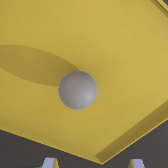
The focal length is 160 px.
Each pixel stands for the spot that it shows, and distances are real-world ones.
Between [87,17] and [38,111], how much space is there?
0.142 metres

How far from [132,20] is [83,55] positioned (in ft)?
0.199

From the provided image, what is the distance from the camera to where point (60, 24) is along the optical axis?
6.26 inches

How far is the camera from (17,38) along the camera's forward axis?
6.61 inches

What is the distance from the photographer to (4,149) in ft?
0.949

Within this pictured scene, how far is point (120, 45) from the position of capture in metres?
0.170

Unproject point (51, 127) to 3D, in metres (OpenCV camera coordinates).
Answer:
(-0.050, 0.067, 0.251)

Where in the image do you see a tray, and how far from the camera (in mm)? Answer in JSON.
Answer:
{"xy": [92, 41], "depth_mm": 168}

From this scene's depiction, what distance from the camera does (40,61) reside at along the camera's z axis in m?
0.183

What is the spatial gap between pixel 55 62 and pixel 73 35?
0.037m

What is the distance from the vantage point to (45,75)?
0.194 metres

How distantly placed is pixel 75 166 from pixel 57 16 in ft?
0.944

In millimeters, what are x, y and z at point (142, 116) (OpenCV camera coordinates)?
(87, 48, 236)

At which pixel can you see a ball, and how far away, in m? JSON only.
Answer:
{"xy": [77, 90], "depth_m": 0.158}

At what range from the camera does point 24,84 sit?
0.202 m

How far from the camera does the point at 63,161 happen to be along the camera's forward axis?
0.315 meters
